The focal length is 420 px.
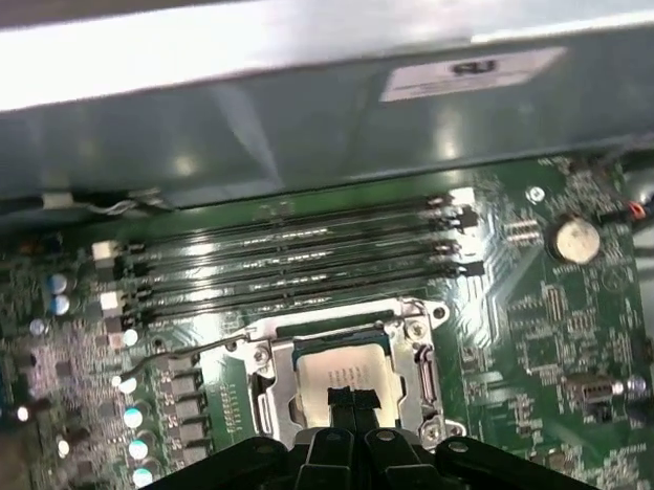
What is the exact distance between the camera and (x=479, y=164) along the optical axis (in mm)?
189

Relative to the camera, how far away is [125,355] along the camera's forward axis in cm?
18.5

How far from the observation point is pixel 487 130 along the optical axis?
0.425ft

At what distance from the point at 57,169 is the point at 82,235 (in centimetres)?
8.2

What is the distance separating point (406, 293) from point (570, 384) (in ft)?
0.289

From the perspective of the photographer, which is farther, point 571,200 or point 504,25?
point 571,200

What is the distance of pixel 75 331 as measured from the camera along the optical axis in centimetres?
18.4

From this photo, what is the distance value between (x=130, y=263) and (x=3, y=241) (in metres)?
0.062

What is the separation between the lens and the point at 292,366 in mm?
180

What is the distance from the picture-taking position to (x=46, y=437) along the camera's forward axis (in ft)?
0.600

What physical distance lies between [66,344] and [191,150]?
13.0cm

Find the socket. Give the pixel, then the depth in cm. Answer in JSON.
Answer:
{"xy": [267, 384], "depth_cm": 18.5}

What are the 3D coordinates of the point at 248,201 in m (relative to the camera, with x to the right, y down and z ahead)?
(-0.035, -0.019, 0.185)

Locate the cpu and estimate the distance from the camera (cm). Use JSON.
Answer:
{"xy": [339, 364], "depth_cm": 17.9}

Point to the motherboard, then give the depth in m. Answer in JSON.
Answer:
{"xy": [538, 338], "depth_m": 0.191}

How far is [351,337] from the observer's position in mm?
184

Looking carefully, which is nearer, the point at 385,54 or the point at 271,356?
the point at 385,54

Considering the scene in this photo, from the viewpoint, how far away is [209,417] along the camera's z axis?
0.186 m

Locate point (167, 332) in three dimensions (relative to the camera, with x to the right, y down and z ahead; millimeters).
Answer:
(-72, 39, 185)

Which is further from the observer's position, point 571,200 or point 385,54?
point 571,200
